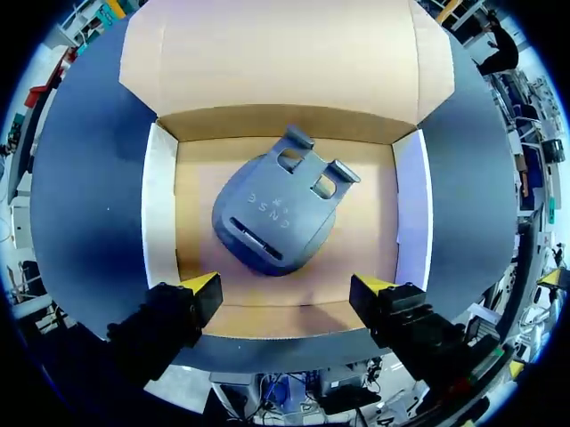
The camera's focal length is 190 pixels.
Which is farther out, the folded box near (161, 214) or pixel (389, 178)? pixel (389, 178)
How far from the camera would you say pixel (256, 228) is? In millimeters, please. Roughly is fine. 112
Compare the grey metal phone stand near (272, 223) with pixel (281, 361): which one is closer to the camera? grey metal phone stand near (272, 223)
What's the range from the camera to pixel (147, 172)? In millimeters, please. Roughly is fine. 98
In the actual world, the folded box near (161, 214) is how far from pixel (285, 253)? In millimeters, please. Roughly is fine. 95
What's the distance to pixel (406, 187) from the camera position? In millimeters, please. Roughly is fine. 127
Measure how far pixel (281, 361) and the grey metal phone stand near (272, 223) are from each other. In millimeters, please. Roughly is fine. 140
